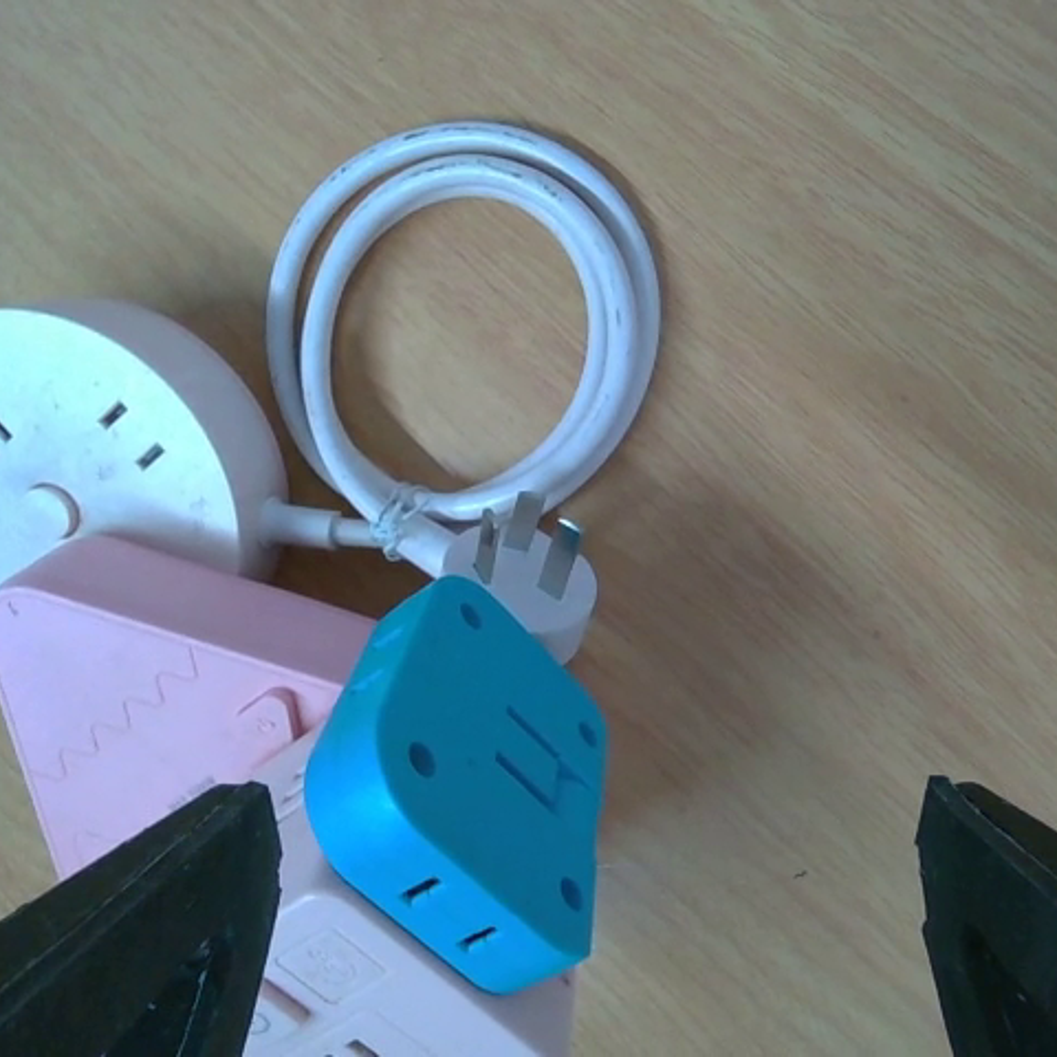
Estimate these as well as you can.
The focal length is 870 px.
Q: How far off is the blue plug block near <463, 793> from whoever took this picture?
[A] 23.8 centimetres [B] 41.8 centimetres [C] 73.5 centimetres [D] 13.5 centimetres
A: [D]
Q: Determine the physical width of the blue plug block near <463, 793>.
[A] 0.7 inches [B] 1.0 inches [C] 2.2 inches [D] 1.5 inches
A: [C]
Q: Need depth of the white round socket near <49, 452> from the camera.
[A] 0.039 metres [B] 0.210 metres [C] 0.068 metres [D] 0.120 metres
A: [B]
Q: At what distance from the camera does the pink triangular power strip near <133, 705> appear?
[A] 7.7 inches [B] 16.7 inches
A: [A]
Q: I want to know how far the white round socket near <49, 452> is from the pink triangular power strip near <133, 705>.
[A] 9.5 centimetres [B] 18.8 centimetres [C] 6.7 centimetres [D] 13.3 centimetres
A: [C]
